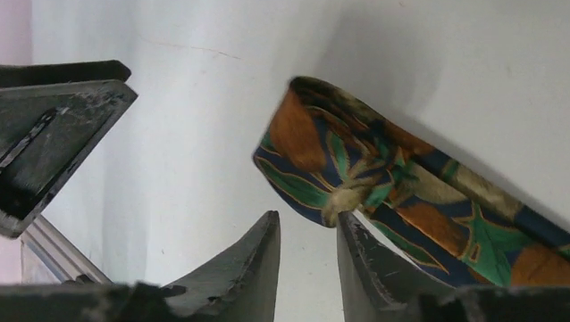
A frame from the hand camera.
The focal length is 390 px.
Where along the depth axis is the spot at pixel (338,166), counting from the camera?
From where the picture was taken, the spot at pixel (338,166) is about 200 mm away.
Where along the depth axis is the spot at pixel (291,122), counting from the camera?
From where the picture was taken, the spot at pixel (291,122) is about 215 mm away.
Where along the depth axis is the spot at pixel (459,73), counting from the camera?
From where the picture was taken, the spot at pixel (459,73) is about 207 mm away.
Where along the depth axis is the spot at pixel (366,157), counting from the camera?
From where the picture was taken, the spot at pixel (366,157) is about 205 mm away.
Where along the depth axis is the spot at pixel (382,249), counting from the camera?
From where the picture was taken, the spot at pixel (382,249) is about 99 mm away.
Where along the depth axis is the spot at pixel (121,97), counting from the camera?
From where the picture was taken, the spot at pixel (121,97) is about 198 mm away.
